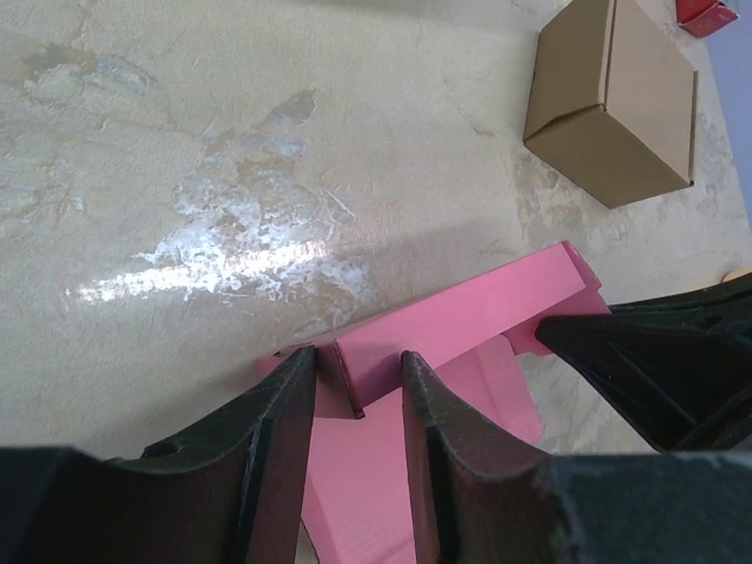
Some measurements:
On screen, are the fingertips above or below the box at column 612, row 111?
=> below
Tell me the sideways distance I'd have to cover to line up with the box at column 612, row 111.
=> right by 0.148 m
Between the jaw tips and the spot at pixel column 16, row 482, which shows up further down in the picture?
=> the spot at pixel column 16, row 482
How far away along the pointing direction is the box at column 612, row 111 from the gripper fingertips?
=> roughly 0.180 m
